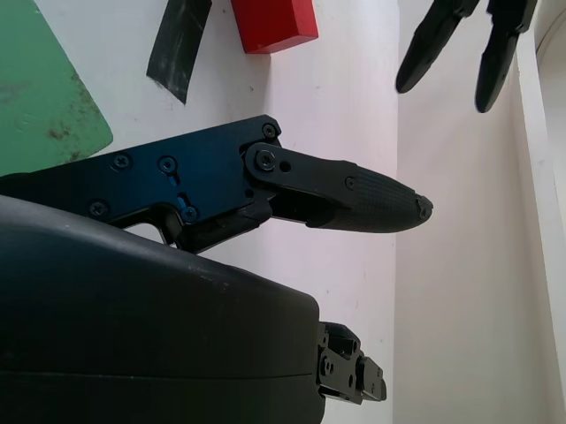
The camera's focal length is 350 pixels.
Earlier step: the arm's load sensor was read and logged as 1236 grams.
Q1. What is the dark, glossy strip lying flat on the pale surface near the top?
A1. It looks like a piece of black tape.

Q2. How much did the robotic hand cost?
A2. Can't tell from the photo.

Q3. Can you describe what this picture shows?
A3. A black robotic hand with jointed fingers reaches over a pale surface that holds a red block, a dark strip and a flat green item.

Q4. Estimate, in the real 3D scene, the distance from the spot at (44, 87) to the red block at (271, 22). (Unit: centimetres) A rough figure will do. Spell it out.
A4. Eighteen centimetres.

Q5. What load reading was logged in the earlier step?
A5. The logged load reading was 1236 grams.

